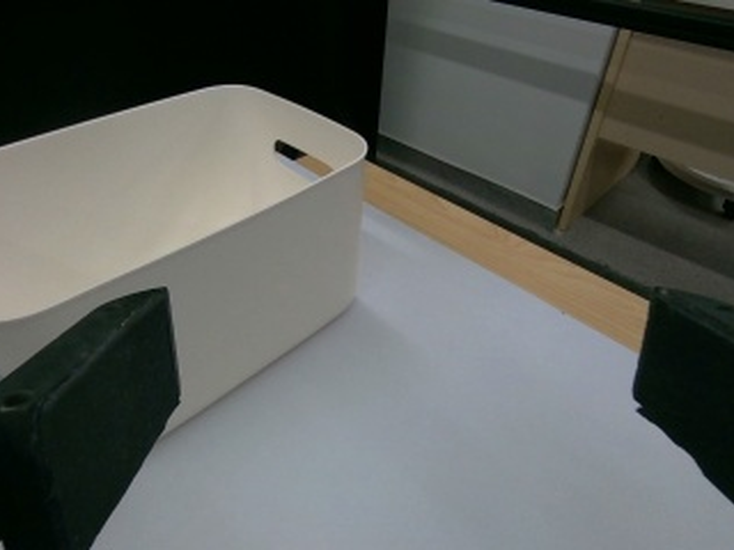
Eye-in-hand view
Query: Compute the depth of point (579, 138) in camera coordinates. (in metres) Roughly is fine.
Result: Estimated at 1.39 metres.
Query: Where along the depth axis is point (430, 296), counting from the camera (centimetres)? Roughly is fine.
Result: Depth: 44 centimetres.
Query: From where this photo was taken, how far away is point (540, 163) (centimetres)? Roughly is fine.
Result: Depth: 150 centimetres.
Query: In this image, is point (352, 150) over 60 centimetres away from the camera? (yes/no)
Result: No.
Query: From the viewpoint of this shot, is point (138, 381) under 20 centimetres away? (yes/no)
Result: Yes.
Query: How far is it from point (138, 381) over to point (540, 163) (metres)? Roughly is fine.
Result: About 1.56 metres, straight-line.
